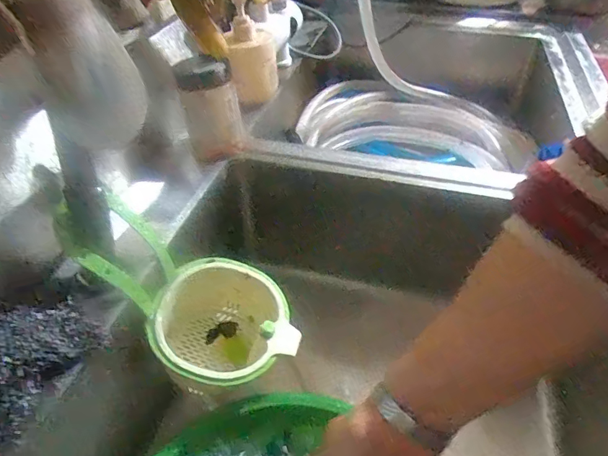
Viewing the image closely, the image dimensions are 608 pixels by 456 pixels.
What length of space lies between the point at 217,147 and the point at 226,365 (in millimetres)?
244

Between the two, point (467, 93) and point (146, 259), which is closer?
point (146, 259)

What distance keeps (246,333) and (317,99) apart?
1.713ft

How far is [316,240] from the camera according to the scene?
59.5cm

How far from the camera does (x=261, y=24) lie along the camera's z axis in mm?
649

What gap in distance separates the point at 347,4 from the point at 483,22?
27.6cm

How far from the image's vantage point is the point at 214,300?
1.680ft

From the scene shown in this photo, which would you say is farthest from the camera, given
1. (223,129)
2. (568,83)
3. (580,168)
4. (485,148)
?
(485,148)

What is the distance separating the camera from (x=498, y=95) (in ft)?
2.943

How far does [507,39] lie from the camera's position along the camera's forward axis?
91.7cm

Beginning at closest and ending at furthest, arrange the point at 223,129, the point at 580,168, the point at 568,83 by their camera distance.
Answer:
the point at 580,168
the point at 223,129
the point at 568,83

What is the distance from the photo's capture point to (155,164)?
20.57 inches

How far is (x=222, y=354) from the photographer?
490mm

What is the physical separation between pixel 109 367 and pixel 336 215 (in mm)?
311

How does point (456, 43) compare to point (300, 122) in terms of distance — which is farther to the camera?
point (456, 43)

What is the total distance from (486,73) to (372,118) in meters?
0.248

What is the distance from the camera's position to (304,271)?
1.996 ft

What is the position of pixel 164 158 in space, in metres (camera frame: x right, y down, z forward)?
(-0.156, -0.078, 0.520)

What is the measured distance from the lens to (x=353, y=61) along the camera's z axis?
0.901 m

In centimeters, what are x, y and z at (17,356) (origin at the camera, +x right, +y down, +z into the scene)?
(-19.5, 8.8, 31.7)

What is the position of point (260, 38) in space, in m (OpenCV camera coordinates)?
(-0.061, -0.266, 0.653)

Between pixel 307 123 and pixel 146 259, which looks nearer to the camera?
pixel 146 259
